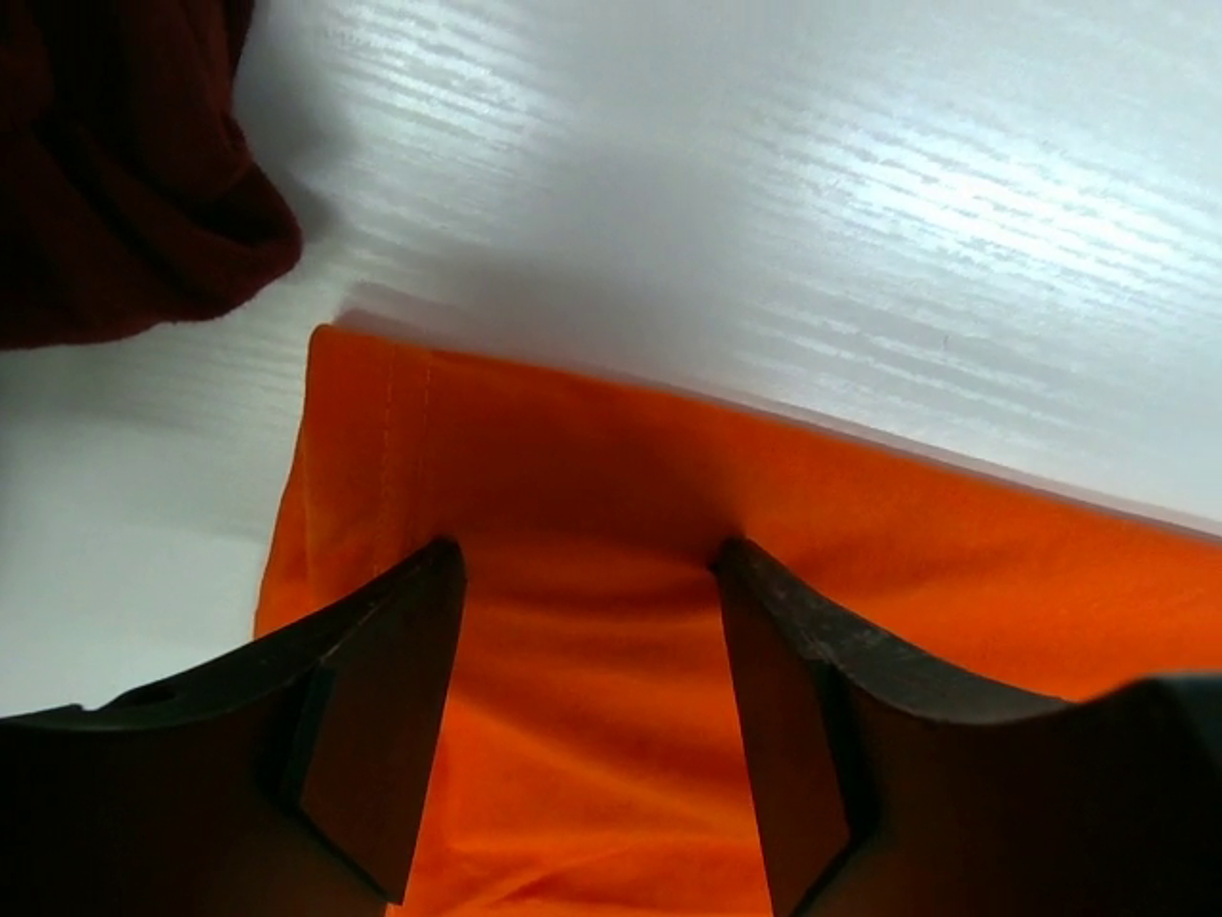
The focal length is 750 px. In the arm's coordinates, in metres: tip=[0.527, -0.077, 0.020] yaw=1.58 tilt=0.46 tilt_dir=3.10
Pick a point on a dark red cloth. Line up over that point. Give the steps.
Dark red cloth: pixel (117, 172)
Spot straight below the gripper: (587, 550)
Offset right in the image ≈ -0.053 m
Offset up in the image ≈ 0.072 m
Image right, in the arm's axes = (cos(yaw), sin(yaw)) = (cos(1.58), sin(1.58)) = (-0.009, 1.000)
Image up, in the arm's axes = (-sin(yaw), cos(yaw)) = (-1.000, -0.009)
Move = offset right × image right + offset up × image up = -0.053 × (-0.009, 1.000) + 0.072 × (-1.000, -0.009) = (-0.072, -0.054) m
Target = tip + move = (0.527, -0.077) + (-0.072, -0.054) = (0.455, -0.131) m
Length of the move = √((-0.072)² + (-0.054)²) = 0.090 m
Lined up already (within 0.02 m)? 0.090 ≥ 0.02, so no
